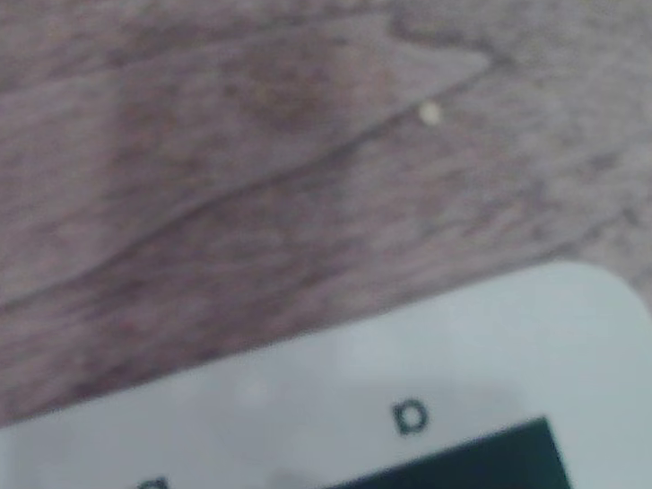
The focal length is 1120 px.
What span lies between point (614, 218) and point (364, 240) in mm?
41

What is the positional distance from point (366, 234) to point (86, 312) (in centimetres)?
4.3

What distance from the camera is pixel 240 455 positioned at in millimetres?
151

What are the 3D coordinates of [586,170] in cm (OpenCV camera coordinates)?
(4.2, -1.3, 17.2)

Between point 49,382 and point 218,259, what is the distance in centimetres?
3.1

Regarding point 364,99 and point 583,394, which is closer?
point 583,394

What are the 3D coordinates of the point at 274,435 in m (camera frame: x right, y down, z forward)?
(-0.007, 0.026, 0.152)

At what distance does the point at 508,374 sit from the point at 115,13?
0.089 meters

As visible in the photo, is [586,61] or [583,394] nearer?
[583,394]

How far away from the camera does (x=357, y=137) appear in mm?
173

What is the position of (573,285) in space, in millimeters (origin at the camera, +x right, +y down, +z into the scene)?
(38, 6, 163)

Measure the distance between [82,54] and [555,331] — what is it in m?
0.088

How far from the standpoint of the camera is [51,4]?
184mm

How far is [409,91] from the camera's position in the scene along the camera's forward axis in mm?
177

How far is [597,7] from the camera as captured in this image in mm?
187

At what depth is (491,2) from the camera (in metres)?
0.186

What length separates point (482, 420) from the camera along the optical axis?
0.154 m

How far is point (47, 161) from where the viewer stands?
170mm

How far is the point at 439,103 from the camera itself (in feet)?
0.580

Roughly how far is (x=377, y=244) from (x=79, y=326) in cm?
4.6
